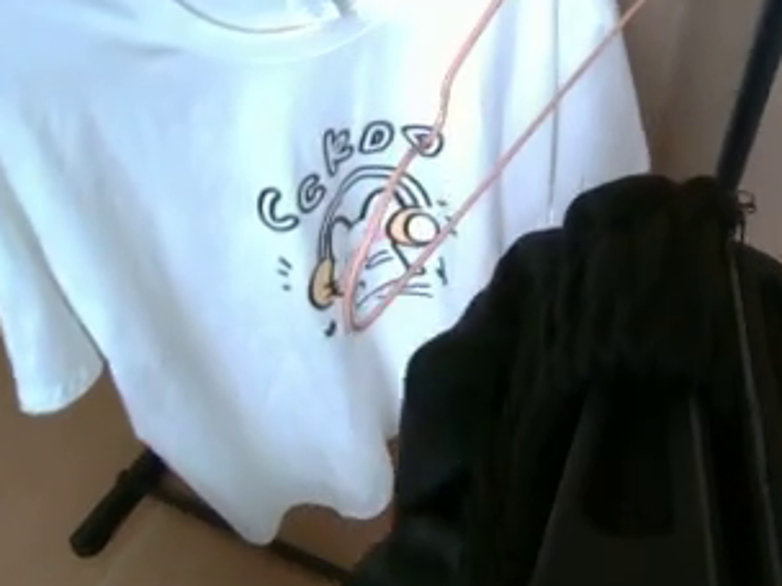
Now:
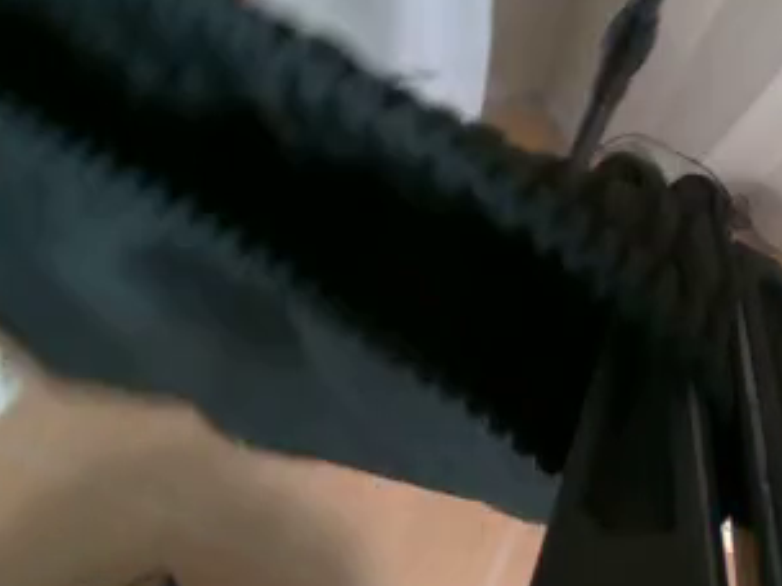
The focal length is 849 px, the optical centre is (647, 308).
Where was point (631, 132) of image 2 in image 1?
hidden
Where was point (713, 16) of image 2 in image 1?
hidden
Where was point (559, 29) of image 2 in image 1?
hidden
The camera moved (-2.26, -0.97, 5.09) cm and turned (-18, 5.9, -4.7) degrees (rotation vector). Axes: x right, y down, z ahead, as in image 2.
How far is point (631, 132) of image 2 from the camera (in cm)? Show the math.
Same point in image 1: hidden, so can't triangulate
Depth by eye ≈ 142.1 cm
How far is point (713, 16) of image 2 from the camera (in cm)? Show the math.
Same point in image 1: hidden, so can't triangulate
Depth by eye ≈ 115.3 cm
